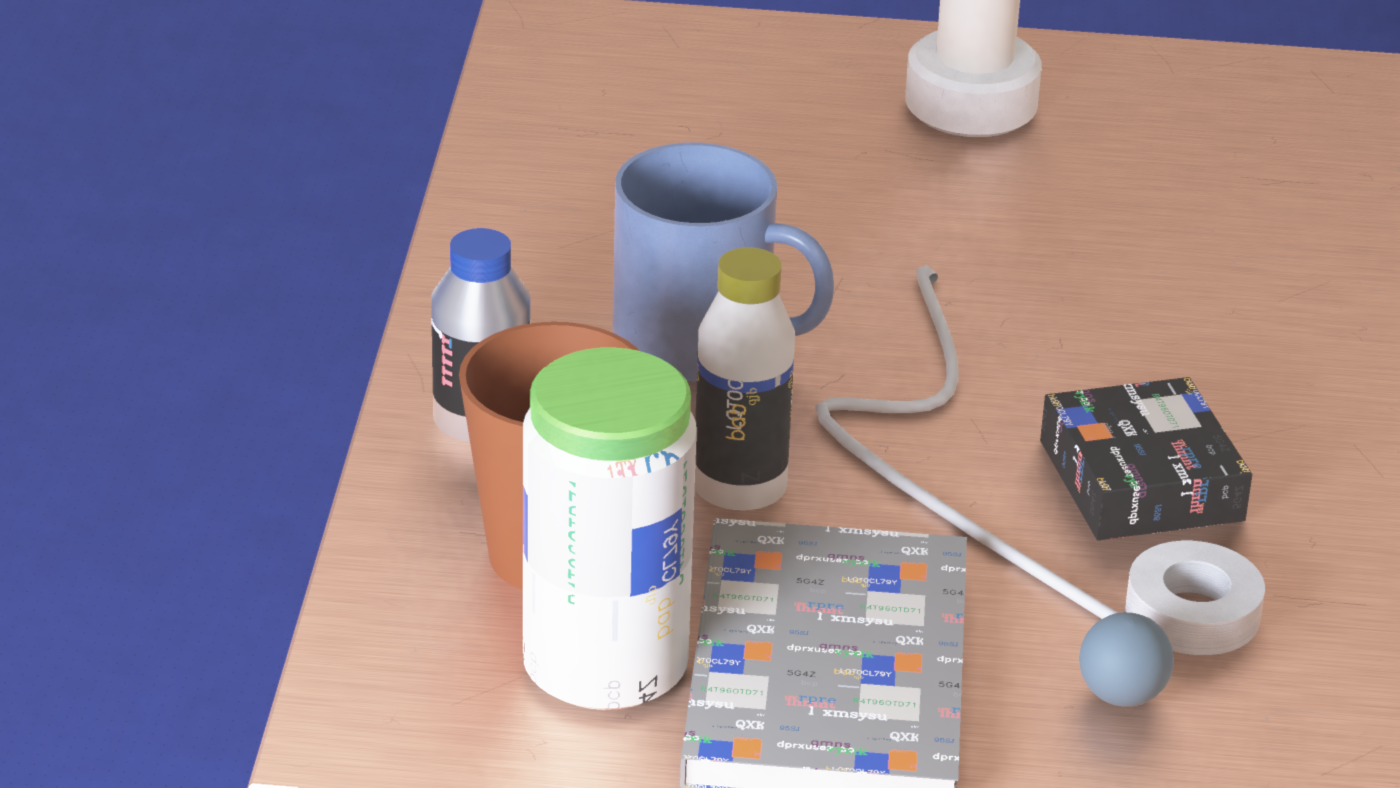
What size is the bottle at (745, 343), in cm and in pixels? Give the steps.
True size ≈ 13.4 cm
Edges: (738, 509), (750, 247)
Size in the image = √((750 - 738)² + (509 - 247)²) = 262 px
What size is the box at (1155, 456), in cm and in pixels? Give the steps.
True size ≈ 8.8 cm
Edges: (1056, 469), (1234, 446)
Size in the image = √((1234 - 1056)² + (469 - 446)²) = 179 px
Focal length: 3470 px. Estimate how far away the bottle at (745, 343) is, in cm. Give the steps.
Distance from the camera = focal length × true size / size in the image = 3470 × 13.4 / 262 = 177.5 cm
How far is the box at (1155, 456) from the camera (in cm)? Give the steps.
Distance from the camera = focal length × true size / size in the image = 3470 × 8.8 / 179 = 170.6 cm
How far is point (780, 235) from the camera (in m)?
1.76
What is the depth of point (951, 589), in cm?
162.1
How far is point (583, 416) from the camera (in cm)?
149.0
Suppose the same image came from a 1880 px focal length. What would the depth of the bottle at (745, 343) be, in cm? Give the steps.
Distance from the camera = focal length × true size / size in the image = 1880 × 13.4 / 262 = 96.2 cm
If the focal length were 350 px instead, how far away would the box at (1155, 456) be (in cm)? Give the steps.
Distance from the camera = focal length × true size / size in the image = 350 × 8.8 / 179 = 17.2 cm
